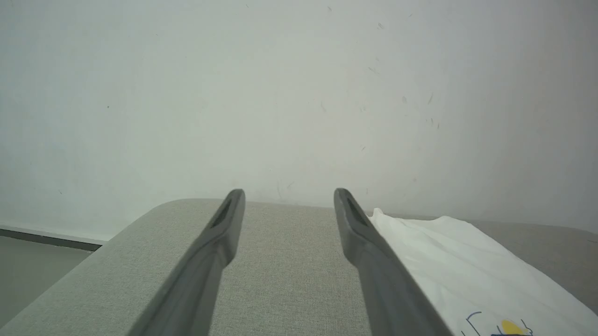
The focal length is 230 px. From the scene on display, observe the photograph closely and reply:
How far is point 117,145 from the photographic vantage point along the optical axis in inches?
27.23

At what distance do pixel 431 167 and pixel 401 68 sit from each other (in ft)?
0.91

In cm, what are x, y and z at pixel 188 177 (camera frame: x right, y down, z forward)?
(-33.8, 4.8, 70.8)

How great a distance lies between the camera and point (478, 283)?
0.31 metres

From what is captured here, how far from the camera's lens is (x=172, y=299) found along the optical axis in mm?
53

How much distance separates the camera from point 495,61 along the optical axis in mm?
510

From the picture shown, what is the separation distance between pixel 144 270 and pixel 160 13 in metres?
0.57

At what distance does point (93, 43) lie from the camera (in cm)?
58.3

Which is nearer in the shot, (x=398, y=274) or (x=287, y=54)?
(x=398, y=274)

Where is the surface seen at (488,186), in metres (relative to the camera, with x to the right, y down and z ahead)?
(0.527, 0.069, 0.619)

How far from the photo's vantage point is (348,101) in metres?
0.58

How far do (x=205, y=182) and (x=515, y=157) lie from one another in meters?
0.87

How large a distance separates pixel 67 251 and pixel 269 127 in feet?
3.22

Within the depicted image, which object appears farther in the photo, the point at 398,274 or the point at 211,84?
the point at 211,84

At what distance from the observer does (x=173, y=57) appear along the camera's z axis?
580 mm

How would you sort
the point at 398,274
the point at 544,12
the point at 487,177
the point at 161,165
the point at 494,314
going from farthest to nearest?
the point at 161,165 → the point at 487,177 → the point at 544,12 → the point at 494,314 → the point at 398,274

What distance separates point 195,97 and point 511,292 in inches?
29.06

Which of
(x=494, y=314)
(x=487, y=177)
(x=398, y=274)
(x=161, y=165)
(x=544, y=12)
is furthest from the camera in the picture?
(x=161, y=165)

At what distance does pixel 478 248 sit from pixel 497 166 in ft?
1.16

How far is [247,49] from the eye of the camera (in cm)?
55.6

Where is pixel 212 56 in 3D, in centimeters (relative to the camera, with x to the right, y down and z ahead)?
(-21.4, -26.4, 57.0)

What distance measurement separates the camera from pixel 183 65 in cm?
58.5
